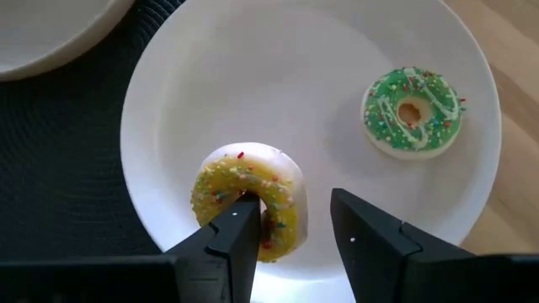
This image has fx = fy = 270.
(1) quick one: does the tiny green donut @ (413, 108) move right or left to get to the white plate @ (257, 70)?
Solution: left
(2) Is the 3 centimeters opening of the gripper too small for the tiny green donut @ (413, 108)? Return a boolean.
Solution: true
(3) If you start at the white plate @ (257, 70) and move toward the tiny yellow donut @ (244, 167) in the picture, do you go down or up?
Solution: down
(4) Is the tiny yellow donut @ (244, 167) located up or down from the tiny green donut @ (413, 108), as seen in the picture?
Solution: down
(5) Left or right: which way does the tiny yellow donut @ (244, 167) travel to reach the tiny green donut @ (413, 108) in this shot?
Solution: right
(6) The tiny yellow donut @ (244, 167) is the goal; which way does the white plate @ (257, 70) move relative to the camera: farther or closer?
Solution: closer
